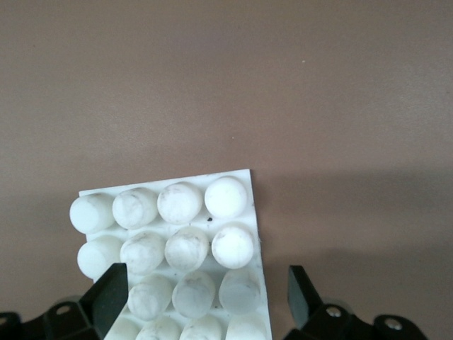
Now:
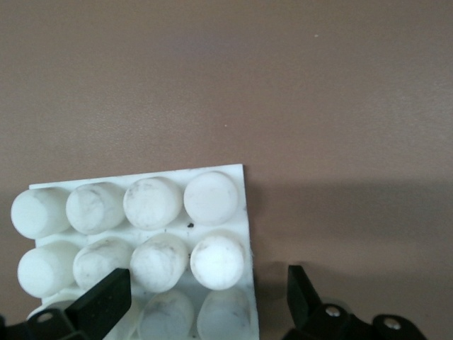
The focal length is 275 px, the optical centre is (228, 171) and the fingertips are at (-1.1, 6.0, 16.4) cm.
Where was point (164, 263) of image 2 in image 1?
[191, 249]
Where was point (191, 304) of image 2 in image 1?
[213, 280]
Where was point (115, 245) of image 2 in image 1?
[151, 237]
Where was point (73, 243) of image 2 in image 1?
[116, 236]
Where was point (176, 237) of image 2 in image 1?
[199, 229]
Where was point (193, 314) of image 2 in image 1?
[215, 288]
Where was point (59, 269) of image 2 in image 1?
[109, 257]
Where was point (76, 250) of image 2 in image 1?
[120, 242]
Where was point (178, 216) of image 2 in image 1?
[200, 212]
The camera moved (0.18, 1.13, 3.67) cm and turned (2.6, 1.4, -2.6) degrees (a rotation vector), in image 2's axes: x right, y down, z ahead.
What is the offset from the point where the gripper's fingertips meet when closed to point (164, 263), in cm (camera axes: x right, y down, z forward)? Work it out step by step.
In image 1: (191, 249)
Lens distortion: small
With the camera's turn undone = (191, 249) rotated by (-2.6, -1.4, 2.6) degrees = (180, 261)
Parallax in x = 180 - 164 = 16 px
Pixels from centre = 180 - 228 = -48 px
Depth = (focal length * move right - pixels from centre * move ahead) / parallax = (275 * 0.18 - (-48) * 3.67) / 16 = (49.5 - (-176.16)) / 16 = 225.66 / 16 = 14.1 cm
Right of the camera = (x - centre x) * depth / focal length = (164 - 228) * 14.1 / 275 = -3.3 cm
Down from the camera = (y - centre y) * depth / focal length = (263 - 171) * 14.1 / 275 = 4.7 cm
From the fingertips = (right, down, depth) - fingertips = (-3.3, 4.7, 14.1) - (-1.1, 6.0, 16.4) = (-2.2, -1.3, -2.3) cm
Between the fingers? maybe
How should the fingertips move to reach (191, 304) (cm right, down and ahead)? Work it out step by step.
In image 1: (213, 280)
Lens distortion: small
With the camera's turn undone = (213, 280) rotated by (-2.6, -1.4, 2.6) degrees = (201, 294)
Parallax in x = 201 - 191 = 10 px
Pixels from centre = 201 - 228 = -27 px
Depth = (focal length * move right - pixels from centre * move ahead) / parallax = (275 * 0.18 - (-27) * 3.67) / 10 = (49.5 - (-99.09)) / 10 = 148.59 / 10 = 14.9 cm
Right of the camera = (x - centre x) * depth / focal length = (191 - 228) * 14.9 / 275 = -2.0 cm
Down from the camera = (y - centre y) * depth / focal length = (304 - 171) * 14.9 / 275 = 7.2 cm
From the fingertips = (right, down, depth) - fingertips = (-2.0, 7.2, 14.9) - (-1.1, 6.0, 16.4) = (-0.9, 1.2, -1.5) cm
Between the fingers? maybe
